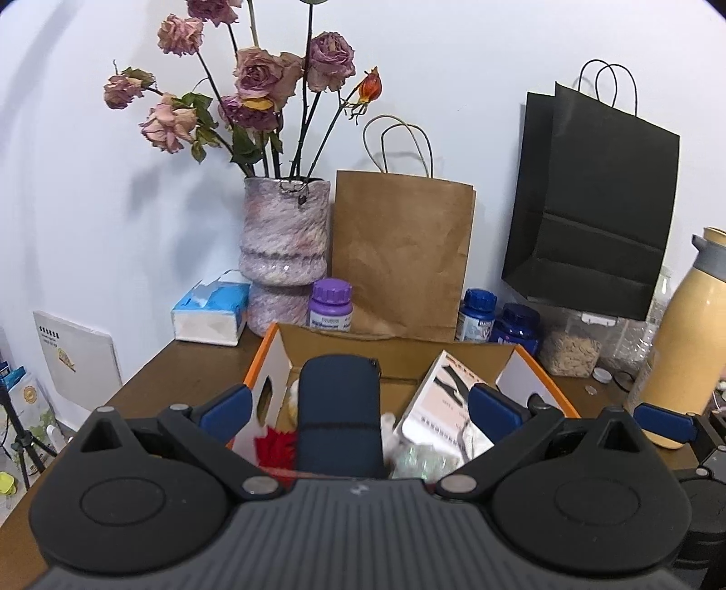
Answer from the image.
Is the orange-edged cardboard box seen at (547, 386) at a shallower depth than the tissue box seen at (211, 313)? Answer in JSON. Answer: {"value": true}
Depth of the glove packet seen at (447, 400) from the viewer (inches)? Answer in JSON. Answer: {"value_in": 13.2}
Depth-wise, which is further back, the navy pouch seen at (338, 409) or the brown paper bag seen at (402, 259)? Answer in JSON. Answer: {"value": "brown paper bag"}
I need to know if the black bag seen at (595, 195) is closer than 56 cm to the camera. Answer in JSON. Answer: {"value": true}
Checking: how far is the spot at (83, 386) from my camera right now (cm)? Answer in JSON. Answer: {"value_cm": 76.1}
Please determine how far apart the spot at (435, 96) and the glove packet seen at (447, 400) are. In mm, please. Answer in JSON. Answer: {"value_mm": 443}
